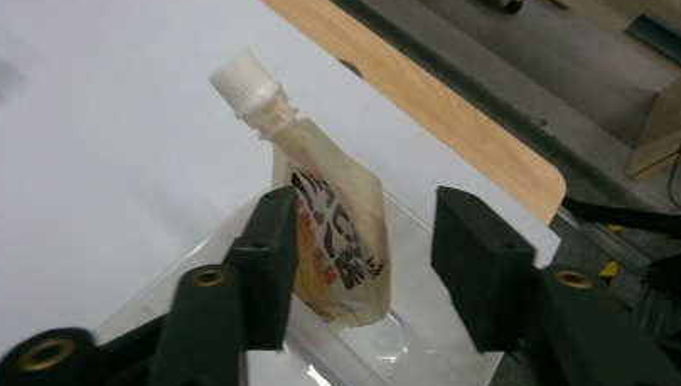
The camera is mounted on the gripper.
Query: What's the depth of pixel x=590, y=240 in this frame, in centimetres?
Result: about 111.9 cm
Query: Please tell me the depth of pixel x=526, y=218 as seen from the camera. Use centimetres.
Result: about 31.8 cm
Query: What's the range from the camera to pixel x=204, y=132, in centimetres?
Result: about 28.7 cm
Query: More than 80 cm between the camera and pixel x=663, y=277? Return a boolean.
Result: true
